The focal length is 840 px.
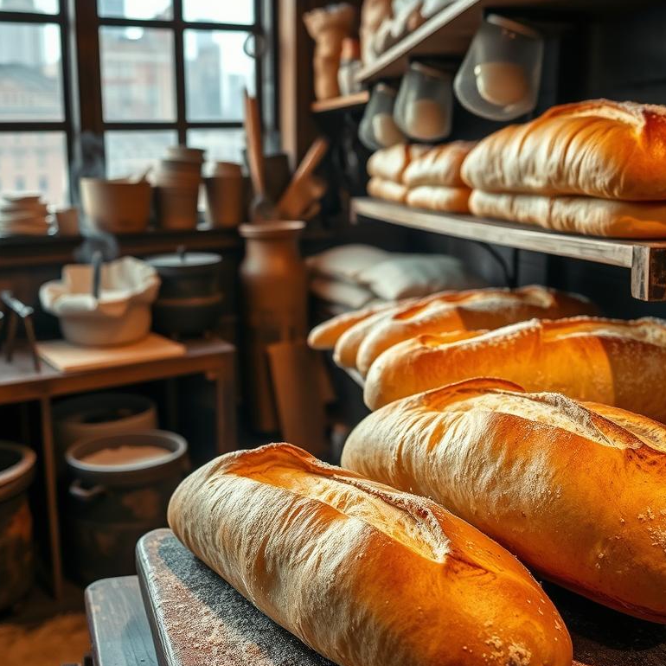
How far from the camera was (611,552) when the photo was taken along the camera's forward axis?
0.95 metres

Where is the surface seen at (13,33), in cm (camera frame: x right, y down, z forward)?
(-129, -121, 336)

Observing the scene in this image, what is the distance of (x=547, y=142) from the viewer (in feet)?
5.11

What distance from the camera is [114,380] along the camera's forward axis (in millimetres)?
2965

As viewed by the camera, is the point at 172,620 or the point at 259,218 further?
the point at 259,218

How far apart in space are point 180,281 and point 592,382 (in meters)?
2.15

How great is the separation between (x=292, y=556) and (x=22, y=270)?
9.00 feet

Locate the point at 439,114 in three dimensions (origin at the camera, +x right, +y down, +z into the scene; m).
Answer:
(0.32, -0.65, 2.52)

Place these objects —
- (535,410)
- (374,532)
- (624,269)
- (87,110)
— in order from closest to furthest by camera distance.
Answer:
(374,532)
(535,410)
(624,269)
(87,110)

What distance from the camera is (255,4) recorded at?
3.84m

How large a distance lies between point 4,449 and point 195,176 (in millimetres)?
1349

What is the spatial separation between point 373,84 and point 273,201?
88 centimetres

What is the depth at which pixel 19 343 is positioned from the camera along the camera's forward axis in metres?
3.32

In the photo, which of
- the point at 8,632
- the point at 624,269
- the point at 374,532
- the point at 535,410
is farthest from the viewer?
the point at 8,632

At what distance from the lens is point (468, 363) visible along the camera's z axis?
4.85ft

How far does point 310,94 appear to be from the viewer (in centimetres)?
383

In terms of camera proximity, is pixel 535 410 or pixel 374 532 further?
pixel 535 410

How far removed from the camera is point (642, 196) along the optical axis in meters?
1.34

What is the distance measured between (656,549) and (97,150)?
3.10 meters

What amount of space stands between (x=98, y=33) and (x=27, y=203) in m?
0.80

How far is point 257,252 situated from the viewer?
3.58 meters

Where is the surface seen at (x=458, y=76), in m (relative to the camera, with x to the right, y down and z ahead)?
(0.32, -0.65, 2.16)

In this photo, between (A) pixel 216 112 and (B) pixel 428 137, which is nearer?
(B) pixel 428 137
